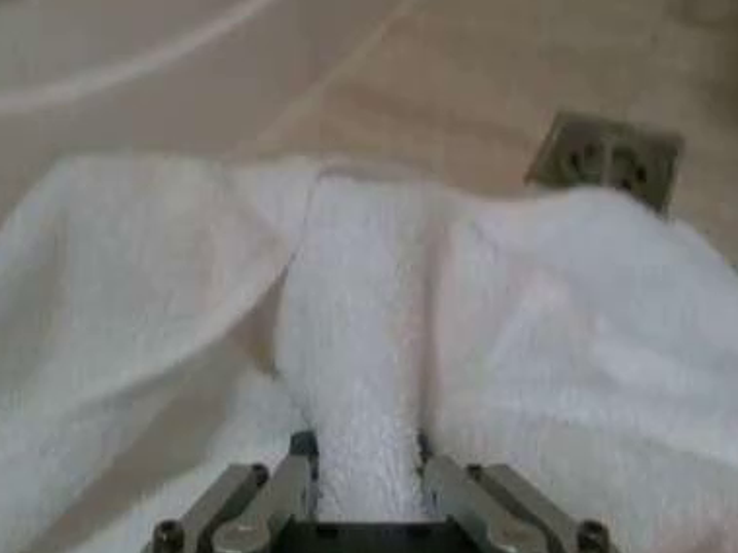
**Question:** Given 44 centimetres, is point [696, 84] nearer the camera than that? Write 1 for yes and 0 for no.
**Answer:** 0

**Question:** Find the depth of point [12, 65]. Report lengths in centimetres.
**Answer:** around 47.4 centimetres

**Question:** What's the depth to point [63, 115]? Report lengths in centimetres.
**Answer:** around 49.4 centimetres

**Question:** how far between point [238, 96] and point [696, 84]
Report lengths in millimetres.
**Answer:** around 472 millimetres

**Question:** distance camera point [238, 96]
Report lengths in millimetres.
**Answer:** around 584 millimetres

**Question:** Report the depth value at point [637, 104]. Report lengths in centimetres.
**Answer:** around 65.8 centimetres

